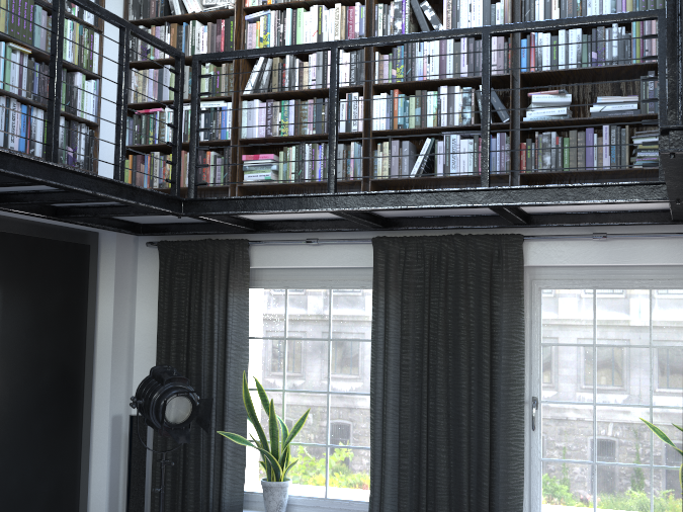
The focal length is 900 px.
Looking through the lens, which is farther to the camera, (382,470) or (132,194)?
(382,470)

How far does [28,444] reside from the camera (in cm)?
543

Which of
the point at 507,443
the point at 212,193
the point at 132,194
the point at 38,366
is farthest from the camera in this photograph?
the point at 212,193

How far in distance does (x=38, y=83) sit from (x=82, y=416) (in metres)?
2.19

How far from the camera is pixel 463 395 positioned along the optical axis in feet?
17.1

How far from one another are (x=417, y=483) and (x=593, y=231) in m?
1.82

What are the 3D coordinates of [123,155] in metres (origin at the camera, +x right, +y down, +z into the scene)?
(-1.10, -0.51, 4.59)

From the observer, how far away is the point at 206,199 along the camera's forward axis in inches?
198

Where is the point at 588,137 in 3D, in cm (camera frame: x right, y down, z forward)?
(138, -66, 495)

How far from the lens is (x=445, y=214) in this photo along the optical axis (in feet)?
17.5

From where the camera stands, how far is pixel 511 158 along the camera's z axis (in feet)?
16.7

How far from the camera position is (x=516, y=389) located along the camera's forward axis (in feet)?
16.9

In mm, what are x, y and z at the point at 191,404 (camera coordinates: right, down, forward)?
(-866, 860, 5230)

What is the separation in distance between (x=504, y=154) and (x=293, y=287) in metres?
1.71

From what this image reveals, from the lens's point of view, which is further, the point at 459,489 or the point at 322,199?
the point at 459,489

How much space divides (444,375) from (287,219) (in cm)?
143

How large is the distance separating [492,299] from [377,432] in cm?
107

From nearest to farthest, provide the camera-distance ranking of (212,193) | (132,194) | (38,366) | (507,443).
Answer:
(132,194), (507,443), (38,366), (212,193)

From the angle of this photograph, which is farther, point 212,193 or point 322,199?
point 212,193

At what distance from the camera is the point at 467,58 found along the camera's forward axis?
525cm

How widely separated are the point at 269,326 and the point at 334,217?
36.9 inches

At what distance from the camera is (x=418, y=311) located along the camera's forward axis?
542 cm

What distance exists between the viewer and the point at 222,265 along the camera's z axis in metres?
5.91
